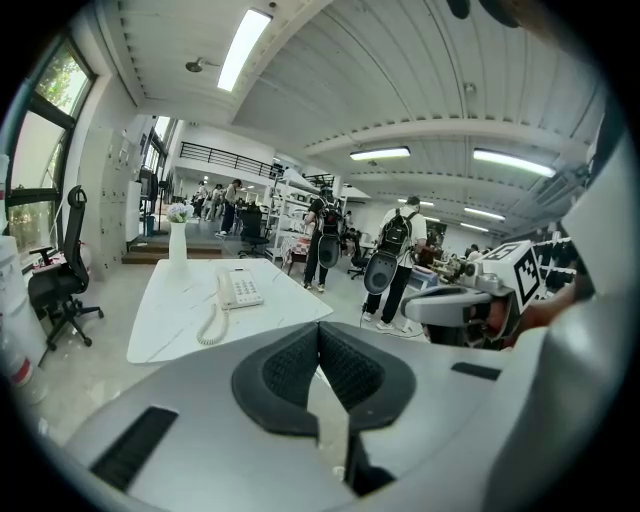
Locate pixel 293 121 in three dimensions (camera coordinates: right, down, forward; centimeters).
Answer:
(-47.9, -255.3, 236.0)

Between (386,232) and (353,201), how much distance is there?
4.587 m

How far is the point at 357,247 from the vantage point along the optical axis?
3.334 m

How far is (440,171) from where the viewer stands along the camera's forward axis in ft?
8.899

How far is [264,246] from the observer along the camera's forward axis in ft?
12.287

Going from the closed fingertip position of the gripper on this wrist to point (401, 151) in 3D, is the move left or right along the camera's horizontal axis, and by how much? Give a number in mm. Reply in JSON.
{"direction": "right", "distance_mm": 1351}

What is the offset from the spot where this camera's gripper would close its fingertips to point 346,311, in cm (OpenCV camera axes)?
(40.1, 79.7, 197.5)

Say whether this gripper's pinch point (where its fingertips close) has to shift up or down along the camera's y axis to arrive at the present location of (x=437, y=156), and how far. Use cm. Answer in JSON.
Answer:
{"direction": "up", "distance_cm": 196.8}

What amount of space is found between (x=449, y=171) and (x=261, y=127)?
4313 mm

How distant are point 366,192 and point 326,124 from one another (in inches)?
130.19

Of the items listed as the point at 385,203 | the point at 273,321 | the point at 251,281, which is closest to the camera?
the point at 273,321

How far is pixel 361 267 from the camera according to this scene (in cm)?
351.3

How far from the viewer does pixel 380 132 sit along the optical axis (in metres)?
2.041

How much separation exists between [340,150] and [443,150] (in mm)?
2261

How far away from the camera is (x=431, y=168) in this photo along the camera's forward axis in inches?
108.58

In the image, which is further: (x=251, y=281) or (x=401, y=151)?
(x=401, y=151)

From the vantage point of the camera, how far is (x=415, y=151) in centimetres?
236.5

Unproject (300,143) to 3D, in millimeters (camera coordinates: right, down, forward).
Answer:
(-441, -2729, 3265)

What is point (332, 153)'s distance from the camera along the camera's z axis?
3.518m

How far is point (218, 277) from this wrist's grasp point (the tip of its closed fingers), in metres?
0.595

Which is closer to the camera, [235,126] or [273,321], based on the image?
[273,321]

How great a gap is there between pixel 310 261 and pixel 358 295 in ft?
3.665

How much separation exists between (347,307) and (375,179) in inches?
157.49

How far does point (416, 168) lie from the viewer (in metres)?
3.032

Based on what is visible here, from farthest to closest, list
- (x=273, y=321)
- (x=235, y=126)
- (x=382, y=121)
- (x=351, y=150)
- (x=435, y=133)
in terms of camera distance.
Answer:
1. (x=351, y=150)
2. (x=235, y=126)
3. (x=382, y=121)
4. (x=435, y=133)
5. (x=273, y=321)

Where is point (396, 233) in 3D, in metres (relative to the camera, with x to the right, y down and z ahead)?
(0.804, -0.200, 1.444)
